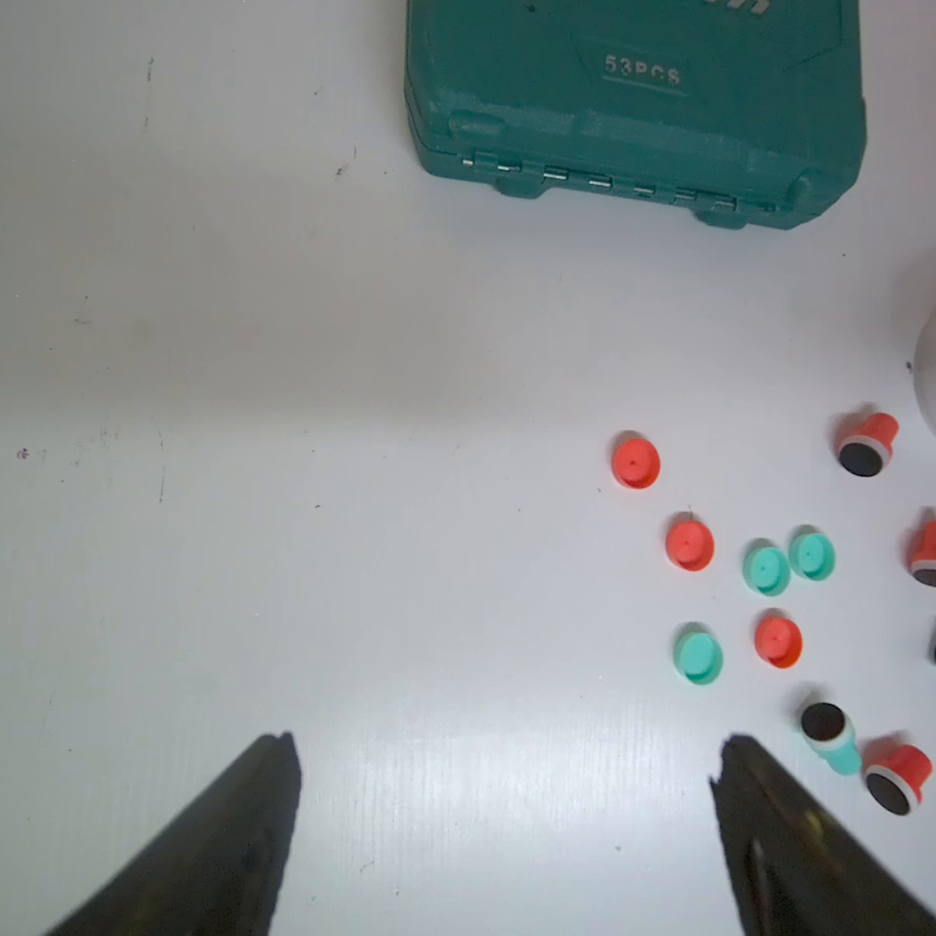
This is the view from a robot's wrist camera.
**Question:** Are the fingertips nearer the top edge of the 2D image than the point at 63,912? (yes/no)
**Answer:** Yes.

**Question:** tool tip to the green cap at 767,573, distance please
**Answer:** 26.1 cm.

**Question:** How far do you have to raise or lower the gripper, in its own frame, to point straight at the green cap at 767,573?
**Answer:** Down: 10.3 cm.

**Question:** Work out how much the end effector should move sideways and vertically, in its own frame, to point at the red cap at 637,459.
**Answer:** Right: 7.3 cm / down: 4.1 cm.

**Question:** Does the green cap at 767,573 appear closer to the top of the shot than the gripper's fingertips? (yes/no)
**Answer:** Yes.

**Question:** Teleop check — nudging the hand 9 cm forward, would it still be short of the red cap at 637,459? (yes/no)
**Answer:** Yes.

